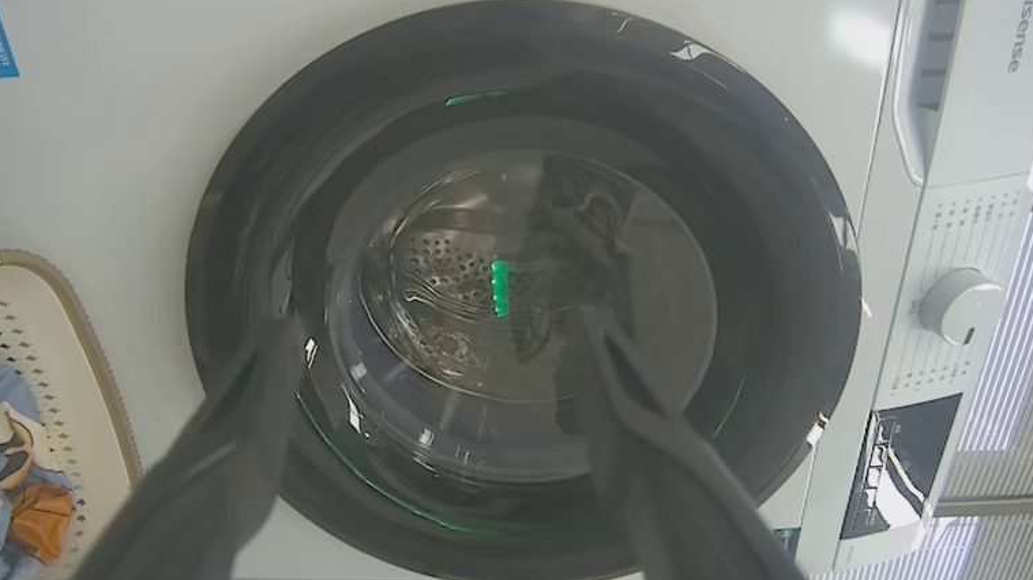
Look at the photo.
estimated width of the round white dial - 5.3 centimeters
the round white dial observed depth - 44.8 centimeters
